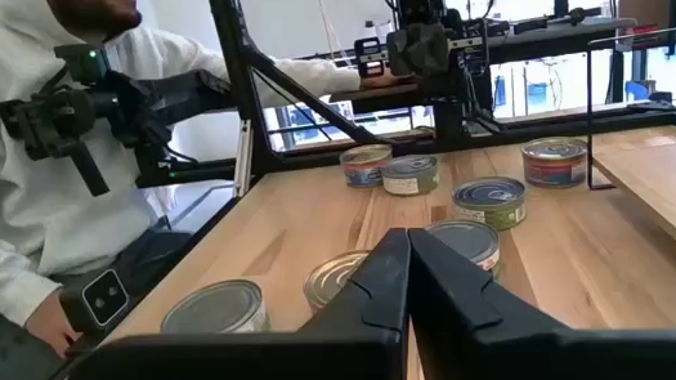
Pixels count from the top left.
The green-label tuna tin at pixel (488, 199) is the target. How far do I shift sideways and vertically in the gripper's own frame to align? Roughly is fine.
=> 122 millimetres to the right / 134 millimetres down
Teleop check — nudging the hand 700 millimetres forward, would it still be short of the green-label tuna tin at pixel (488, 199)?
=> no
